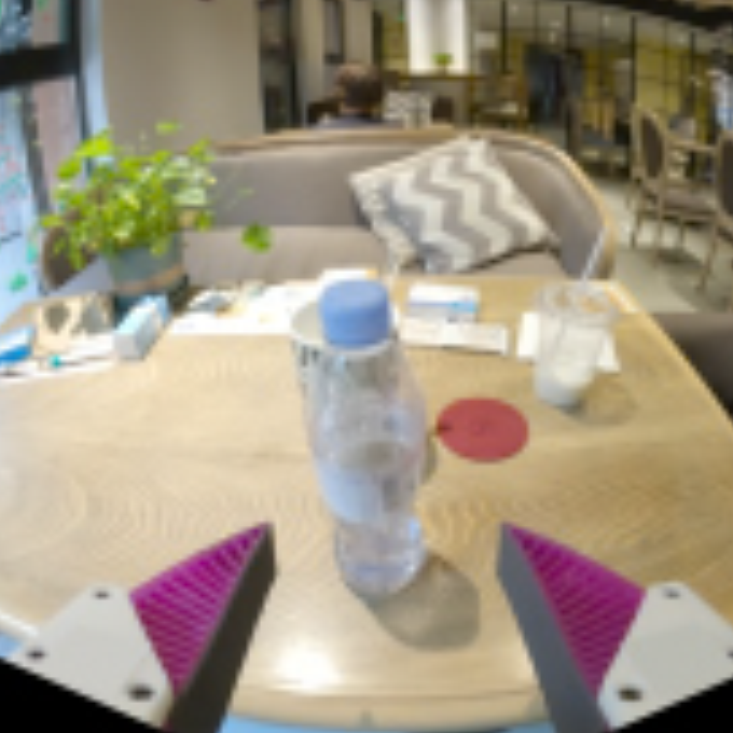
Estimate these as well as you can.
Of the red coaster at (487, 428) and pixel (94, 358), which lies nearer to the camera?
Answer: the red coaster at (487, 428)
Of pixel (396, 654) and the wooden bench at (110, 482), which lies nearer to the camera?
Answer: pixel (396, 654)
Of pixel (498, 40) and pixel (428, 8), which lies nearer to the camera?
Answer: pixel (428, 8)
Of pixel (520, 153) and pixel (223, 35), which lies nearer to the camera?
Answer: pixel (520, 153)
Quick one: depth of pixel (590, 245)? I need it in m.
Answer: 1.116 m
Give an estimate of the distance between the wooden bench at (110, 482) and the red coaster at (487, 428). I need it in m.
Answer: 0.371 m
